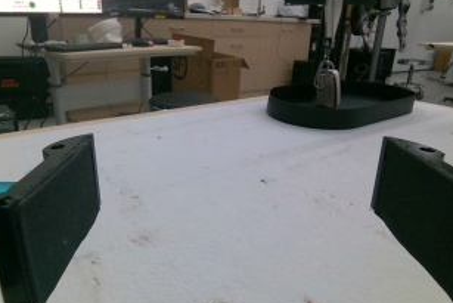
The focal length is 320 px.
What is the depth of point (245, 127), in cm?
45.8
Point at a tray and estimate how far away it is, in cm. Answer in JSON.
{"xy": [363, 108], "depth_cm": 43.7}
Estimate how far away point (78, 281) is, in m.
0.171
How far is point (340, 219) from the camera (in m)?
0.241
